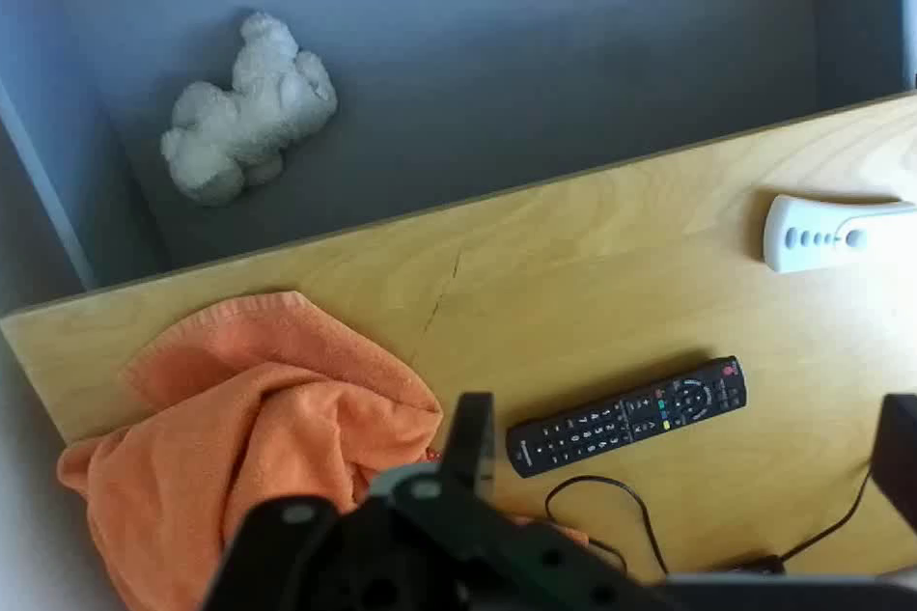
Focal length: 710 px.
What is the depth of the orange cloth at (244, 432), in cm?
53.6
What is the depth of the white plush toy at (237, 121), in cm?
66.1
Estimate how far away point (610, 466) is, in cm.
64.7
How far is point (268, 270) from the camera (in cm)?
54.0
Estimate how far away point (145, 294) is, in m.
0.533
